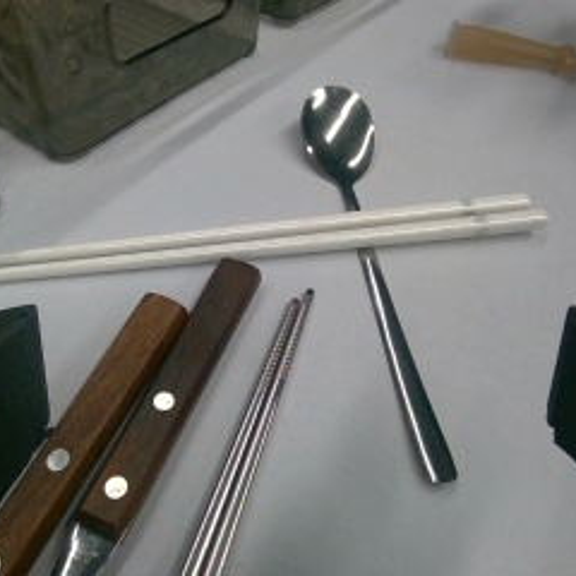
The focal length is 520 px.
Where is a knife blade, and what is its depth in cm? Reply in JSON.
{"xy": [109, 507], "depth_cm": 13.1}
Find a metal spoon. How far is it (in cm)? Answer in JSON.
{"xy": [337, 114], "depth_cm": 24.0}
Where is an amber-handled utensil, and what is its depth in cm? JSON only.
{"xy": [476, 44], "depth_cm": 31.4}
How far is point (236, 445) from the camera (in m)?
0.154
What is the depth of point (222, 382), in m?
0.167
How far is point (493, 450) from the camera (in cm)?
16.0
